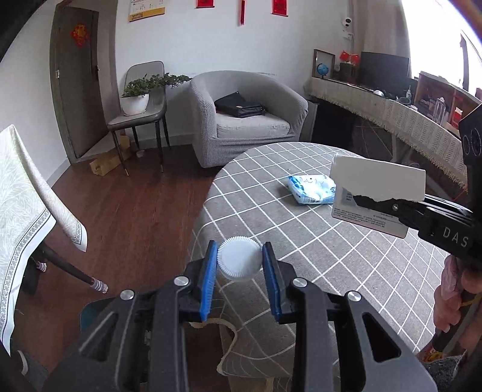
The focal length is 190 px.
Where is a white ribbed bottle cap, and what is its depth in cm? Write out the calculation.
Position in the image: (239, 259)
Edges: (238, 235), (240, 280)
Size in pixels = √((240 − 238)² + (280 − 235)²) = 45 px
Physical size ≈ 3.0 cm
Depth = focal length × physical size ÷ size in pixels = 190 × 3.0 ÷ 45 = 12.7 cm
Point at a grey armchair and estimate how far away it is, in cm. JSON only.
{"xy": [244, 118], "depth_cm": 110.3}
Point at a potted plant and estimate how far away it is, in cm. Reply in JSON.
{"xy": [137, 96], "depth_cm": 97.4}
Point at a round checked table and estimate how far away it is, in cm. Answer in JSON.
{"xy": [316, 241], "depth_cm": 20.4}
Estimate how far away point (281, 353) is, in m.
0.111
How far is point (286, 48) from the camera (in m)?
1.172
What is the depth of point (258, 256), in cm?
11.9
